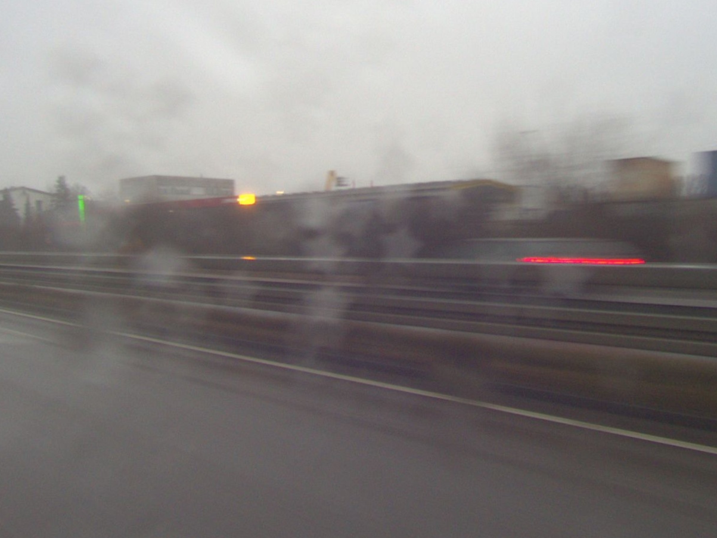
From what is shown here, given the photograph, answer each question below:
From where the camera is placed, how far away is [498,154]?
83.7 ft

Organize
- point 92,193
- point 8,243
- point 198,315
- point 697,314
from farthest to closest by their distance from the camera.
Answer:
point 8,243 → point 92,193 → point 198,315 → point 697,314

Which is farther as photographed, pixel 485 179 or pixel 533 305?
pixel 485 179

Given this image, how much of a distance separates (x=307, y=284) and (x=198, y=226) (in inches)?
1088

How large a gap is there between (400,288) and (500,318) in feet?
6.20

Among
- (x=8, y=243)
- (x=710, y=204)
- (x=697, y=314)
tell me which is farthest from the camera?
(x=8, y=243)

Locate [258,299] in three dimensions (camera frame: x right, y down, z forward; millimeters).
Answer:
(-1437, 428, 8656)

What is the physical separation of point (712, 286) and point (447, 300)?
2557 mm

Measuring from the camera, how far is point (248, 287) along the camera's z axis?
8847 millimetres

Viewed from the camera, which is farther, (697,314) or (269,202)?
(269,202)

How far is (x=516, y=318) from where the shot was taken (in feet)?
20.1

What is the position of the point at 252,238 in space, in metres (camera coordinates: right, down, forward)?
(-5.82, -1.64, 32.58)

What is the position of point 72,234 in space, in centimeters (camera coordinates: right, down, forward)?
(-2413, -289, 5018)

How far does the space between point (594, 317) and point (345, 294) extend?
3.09 m

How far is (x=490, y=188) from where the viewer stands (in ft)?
78.2

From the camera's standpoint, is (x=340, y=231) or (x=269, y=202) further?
(x=269, y=202)

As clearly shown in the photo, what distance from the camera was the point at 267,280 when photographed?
30.6 ft

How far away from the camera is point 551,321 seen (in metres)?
5.84

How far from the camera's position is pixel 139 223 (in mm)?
39842

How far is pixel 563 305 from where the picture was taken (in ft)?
21.2

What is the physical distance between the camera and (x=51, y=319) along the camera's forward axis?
1141cm

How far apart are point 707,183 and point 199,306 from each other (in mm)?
31909

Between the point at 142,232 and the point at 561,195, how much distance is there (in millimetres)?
27744
